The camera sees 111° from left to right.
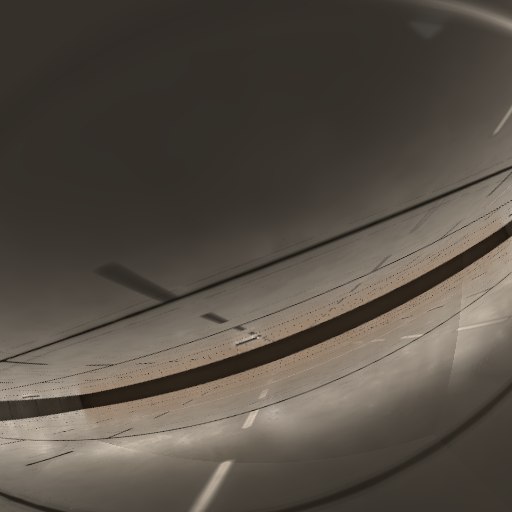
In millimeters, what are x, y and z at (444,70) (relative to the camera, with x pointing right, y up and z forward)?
(83, 82, 74)

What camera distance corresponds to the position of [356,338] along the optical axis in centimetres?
95.0

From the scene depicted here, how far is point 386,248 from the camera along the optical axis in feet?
1.15

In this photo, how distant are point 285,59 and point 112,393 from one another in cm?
268.9

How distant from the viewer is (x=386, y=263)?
0.48 meters

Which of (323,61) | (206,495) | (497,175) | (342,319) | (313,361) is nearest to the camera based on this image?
(323,61)

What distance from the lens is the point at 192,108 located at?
0.228 ft

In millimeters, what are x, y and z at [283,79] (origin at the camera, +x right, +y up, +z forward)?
(9, 55, 69)

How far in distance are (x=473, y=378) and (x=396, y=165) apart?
15.5 centimetres

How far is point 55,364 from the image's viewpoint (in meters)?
0.33

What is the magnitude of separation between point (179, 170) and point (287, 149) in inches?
1.74

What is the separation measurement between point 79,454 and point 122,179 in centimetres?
41.4

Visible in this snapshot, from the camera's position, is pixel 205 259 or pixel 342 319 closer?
pixel 205 259

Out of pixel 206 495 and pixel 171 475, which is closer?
pixel 206 495

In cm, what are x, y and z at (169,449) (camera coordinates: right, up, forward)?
(-10.2, -22.9, 24.2)

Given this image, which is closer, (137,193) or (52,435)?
(137,193)

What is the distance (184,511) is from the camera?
96 mm

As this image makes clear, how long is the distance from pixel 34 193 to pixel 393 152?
170 millimetres

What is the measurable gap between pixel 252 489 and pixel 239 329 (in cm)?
45.1

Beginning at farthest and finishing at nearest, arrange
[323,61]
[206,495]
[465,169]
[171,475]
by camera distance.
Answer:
[465,169] → [171,475] → [206,495] → [323,61]

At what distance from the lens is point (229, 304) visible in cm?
31.1

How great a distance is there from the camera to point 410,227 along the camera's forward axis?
295 mm

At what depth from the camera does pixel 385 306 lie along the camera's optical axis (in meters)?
1.98
